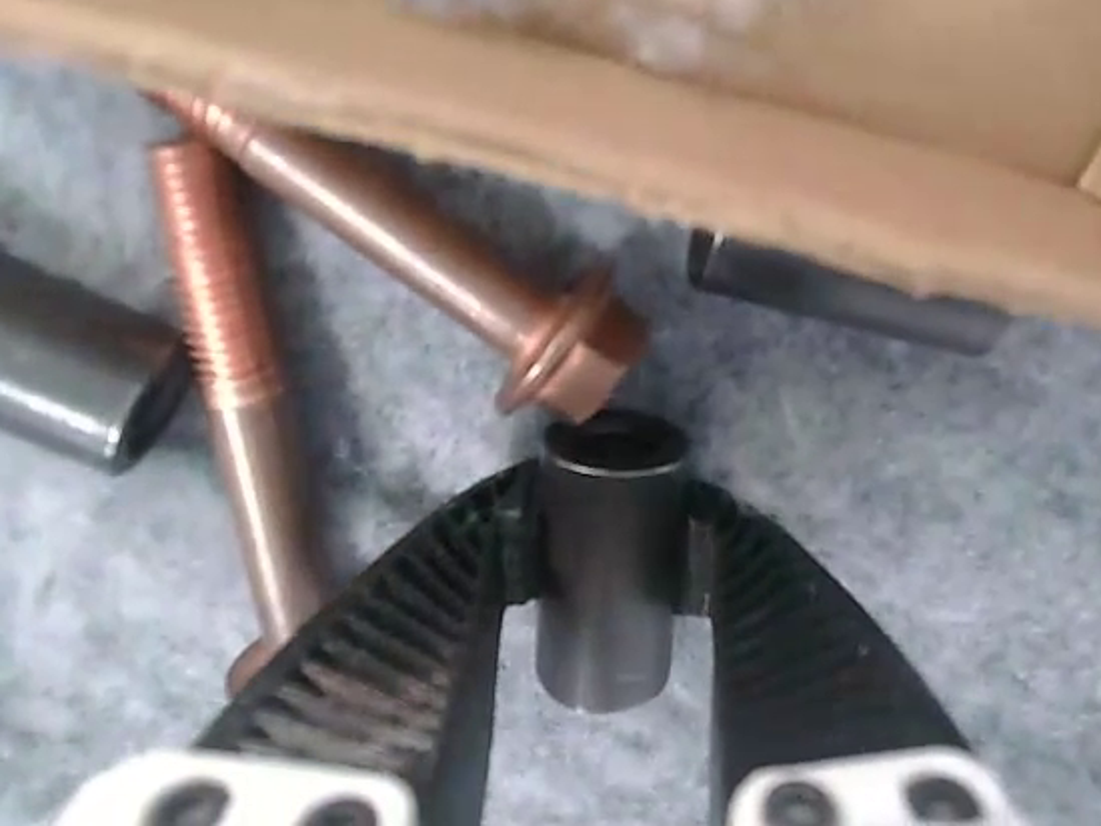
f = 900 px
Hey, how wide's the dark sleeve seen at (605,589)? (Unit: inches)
0.7 in.
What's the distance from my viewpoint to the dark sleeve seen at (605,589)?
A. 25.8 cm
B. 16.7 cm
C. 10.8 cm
C
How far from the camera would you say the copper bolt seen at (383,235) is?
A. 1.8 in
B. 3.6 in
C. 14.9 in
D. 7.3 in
B
